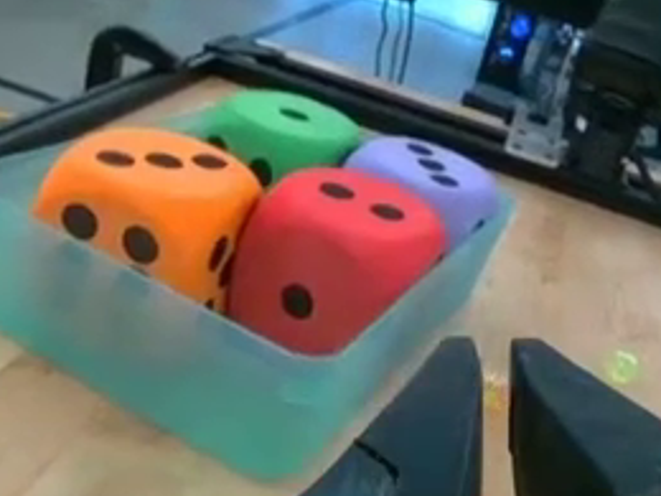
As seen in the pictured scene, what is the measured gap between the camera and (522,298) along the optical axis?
0.522 metres

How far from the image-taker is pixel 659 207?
2.307 feet

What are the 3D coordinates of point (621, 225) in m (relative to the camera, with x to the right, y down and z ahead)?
(0.251, -0.020, 0.688)

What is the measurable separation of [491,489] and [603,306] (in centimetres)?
22.4

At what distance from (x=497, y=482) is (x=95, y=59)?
0.522 m

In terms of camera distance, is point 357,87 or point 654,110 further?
point 357,87

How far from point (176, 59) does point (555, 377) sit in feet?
2.182

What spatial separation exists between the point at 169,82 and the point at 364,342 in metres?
0.441

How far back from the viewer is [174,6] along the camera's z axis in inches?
176.09

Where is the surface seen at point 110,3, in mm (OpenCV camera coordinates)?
(-1091, -1227, 4224)

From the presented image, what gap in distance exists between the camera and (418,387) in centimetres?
9.0

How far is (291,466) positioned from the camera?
32.8 cm

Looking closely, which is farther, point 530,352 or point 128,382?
point 128,382

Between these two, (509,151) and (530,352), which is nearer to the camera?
(530,352)

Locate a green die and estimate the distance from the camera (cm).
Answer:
[275, 133], 45.0 cm

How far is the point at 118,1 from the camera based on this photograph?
14.097 feet

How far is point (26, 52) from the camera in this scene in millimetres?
3351

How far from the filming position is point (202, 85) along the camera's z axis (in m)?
0.739
